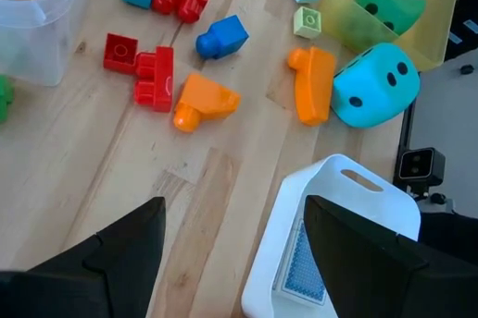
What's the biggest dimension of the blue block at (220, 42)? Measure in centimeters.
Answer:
6.1 cm.
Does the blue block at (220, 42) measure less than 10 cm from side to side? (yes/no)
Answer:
Yes.
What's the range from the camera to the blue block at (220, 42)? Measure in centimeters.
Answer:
34.3 cm.
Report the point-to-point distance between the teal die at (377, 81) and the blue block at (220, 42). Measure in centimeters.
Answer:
19.0 cm.
